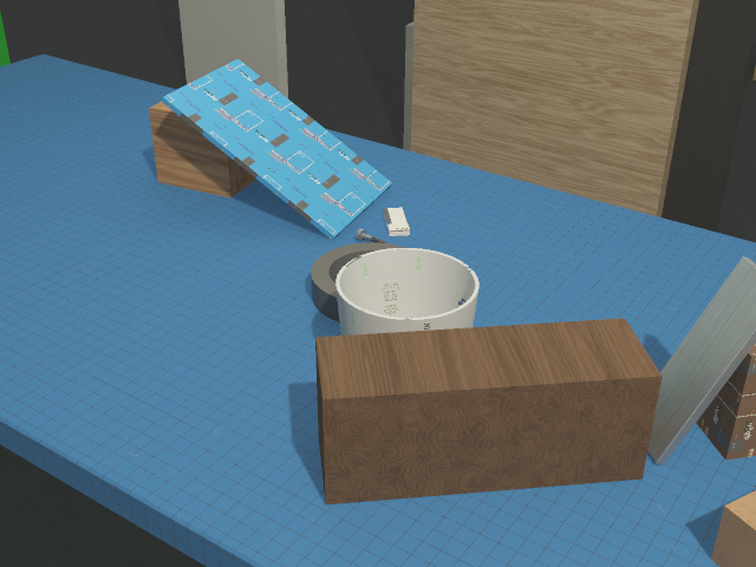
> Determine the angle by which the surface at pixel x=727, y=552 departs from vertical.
0°.
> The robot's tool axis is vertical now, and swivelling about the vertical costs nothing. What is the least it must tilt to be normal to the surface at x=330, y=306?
90°.
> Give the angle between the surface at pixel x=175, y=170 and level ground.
90°.
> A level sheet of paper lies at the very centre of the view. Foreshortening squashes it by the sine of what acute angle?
30°.
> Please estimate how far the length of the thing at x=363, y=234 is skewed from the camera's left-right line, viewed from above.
36°.
